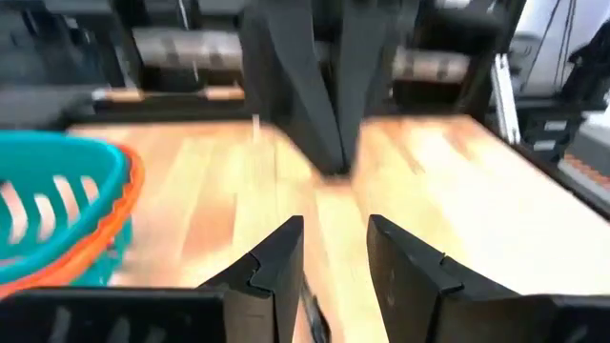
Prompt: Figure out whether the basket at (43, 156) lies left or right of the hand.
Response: Left, no doubt.

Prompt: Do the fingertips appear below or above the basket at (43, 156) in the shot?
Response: In the shot, the fingertips are below the basket at (43, 156).

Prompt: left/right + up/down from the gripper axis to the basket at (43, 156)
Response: Go 9.9 inches to the left and 1.0 inches down.

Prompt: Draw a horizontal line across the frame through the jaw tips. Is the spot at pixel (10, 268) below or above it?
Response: The spot at pixel (10, 268) appears below the jaw tips in the frame.

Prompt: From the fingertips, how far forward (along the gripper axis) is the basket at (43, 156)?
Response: Around 6.7 inches to go.

